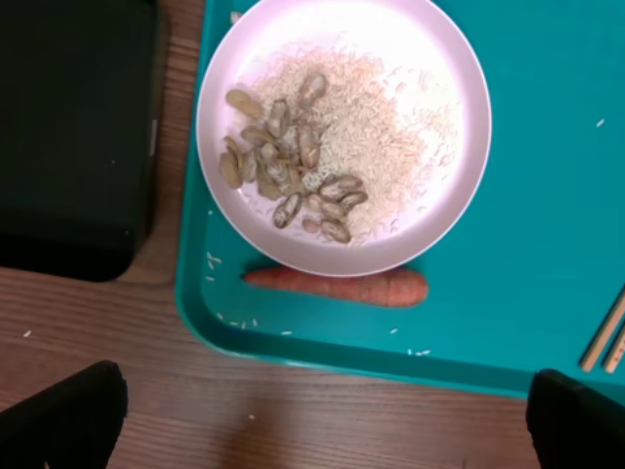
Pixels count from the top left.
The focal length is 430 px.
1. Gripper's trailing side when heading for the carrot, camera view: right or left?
Left
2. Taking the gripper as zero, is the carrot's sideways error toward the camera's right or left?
Right
